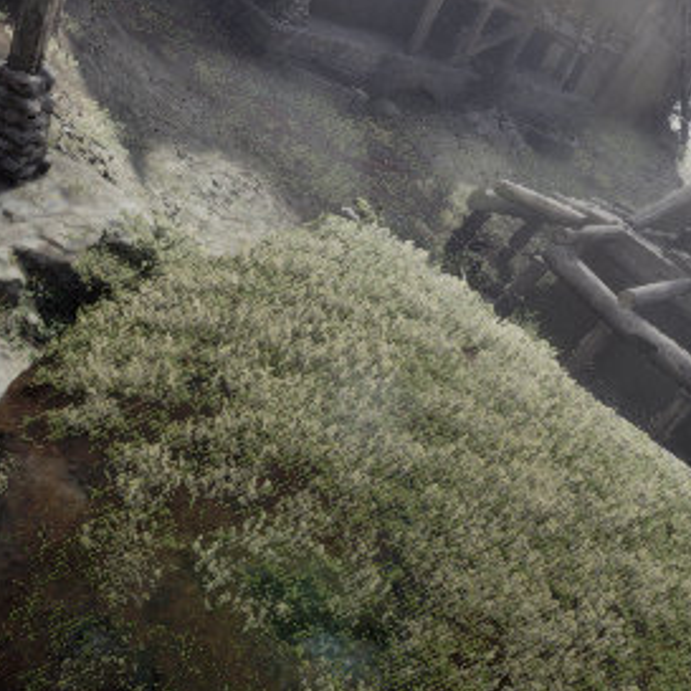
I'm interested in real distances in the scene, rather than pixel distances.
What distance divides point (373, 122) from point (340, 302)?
14937mm

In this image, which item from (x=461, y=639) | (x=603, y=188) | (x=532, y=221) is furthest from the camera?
(x=603, y=188)

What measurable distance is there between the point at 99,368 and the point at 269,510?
2129 mm

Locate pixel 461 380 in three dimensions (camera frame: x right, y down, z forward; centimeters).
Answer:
(135, 37, 911)

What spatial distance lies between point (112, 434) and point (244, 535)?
4.97 ft

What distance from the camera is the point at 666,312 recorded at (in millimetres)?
17970

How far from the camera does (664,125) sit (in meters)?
41.3

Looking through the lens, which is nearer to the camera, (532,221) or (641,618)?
(641,618)

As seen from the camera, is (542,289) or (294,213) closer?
(294,213)

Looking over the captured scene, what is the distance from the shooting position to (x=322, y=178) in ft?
62.6

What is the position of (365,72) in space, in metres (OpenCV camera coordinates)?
(0.69, -8.40, 24.11)

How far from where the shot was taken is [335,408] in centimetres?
804

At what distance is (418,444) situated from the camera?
7979 millimetres

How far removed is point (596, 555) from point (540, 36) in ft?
86.1

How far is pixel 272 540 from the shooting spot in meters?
6.87

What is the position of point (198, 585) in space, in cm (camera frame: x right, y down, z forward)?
(-108, 180, 654)

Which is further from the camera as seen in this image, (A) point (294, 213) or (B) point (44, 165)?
(A) point (294, 213)

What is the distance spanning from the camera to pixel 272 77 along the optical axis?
2201 centimetres

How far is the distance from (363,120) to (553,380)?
13451mm

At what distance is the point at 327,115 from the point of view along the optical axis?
2224 centimetres

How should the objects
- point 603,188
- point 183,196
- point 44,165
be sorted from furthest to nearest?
point 603,188, point 183,196, point 44,165

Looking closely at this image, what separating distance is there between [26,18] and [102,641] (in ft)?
21.9

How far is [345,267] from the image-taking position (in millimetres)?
10125
